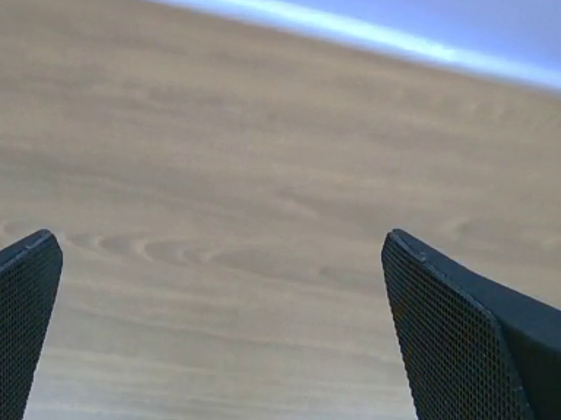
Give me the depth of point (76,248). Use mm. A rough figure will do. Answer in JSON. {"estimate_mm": 453}
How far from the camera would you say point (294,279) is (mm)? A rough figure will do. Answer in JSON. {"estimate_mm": 495}
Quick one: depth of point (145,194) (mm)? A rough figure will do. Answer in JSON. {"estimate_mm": 496}
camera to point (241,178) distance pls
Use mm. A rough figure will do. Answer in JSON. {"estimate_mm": 533}
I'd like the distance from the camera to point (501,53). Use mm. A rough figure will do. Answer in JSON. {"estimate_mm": 733}
